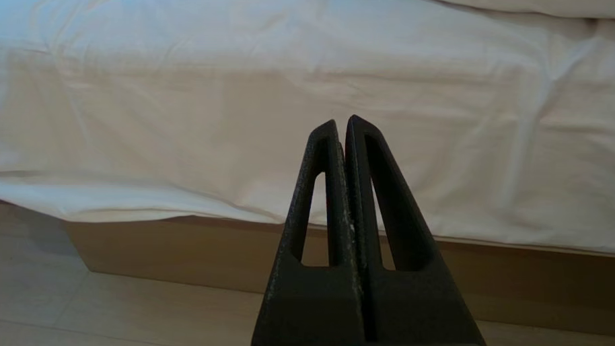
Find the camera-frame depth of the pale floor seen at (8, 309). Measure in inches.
Its depth is about 35.1 in.
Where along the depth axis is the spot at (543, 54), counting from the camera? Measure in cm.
Somewhere near 44.1 cm.
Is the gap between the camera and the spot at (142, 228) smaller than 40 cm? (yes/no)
no
